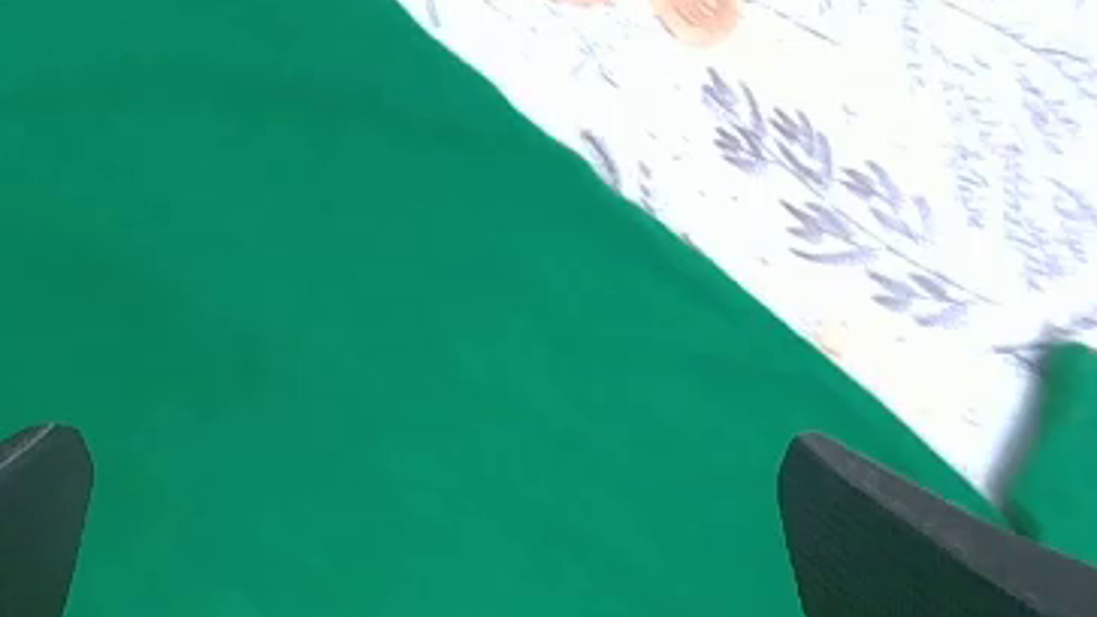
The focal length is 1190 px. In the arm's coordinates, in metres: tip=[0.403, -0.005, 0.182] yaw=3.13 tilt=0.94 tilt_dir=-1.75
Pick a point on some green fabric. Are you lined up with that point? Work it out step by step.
Green fabric: pixel (7, 122)
Spot straight below the gripper: (294, 413)
Offset right in the picture ≈ -0.073 m
Offset up in the picture ≈ 0.072 m
Picture right, in the arm's axes = (cos(yaw), sin(yaw)) = (cos(3.13), sin(3.13)) = (-1.000, 0.012)
Picture up, in the arm's axes = (-sin(yaw), cos(yaw)) = (-0.012, -1.000)
Move = offset right · picture right + offset up · picture up = -0.073 · (-1.000, 0.012) + 0.072 · (-0.012, -1.000) = (0.072, -0.073) m
New position = tip + move = (0.403, -0.005) + (0.072, -0.073) = (0.475, -0.078) m
Length of the move = √(0.072² + (-0.073)²) = 0.103 m
Lined up (within 0.02 m)? 0.103 ≥ 0.02, so no
